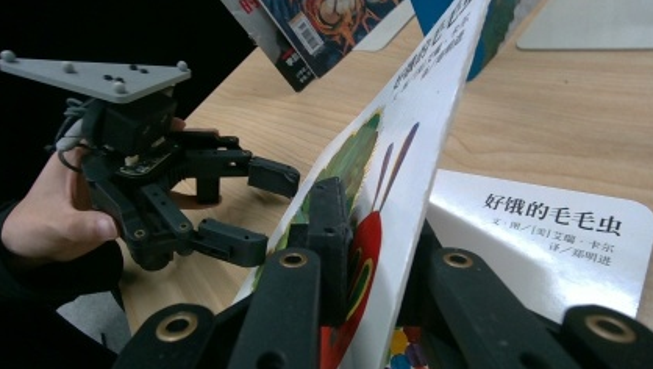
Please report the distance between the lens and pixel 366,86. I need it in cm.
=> 31.4 cm
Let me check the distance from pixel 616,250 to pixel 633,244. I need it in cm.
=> 0.6 cm
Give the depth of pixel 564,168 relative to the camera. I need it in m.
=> 0.170 m
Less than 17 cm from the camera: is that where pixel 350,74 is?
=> no
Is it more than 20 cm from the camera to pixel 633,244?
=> no
